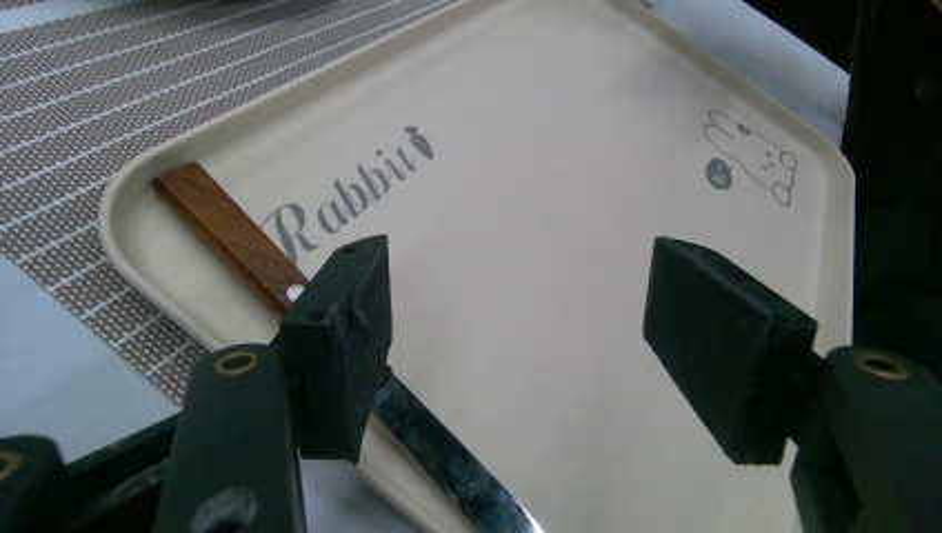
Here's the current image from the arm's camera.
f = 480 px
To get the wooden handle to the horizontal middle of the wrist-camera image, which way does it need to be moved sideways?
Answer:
right
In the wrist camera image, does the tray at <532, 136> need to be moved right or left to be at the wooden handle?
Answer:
left
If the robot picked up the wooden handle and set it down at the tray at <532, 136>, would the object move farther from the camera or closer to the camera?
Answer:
farther
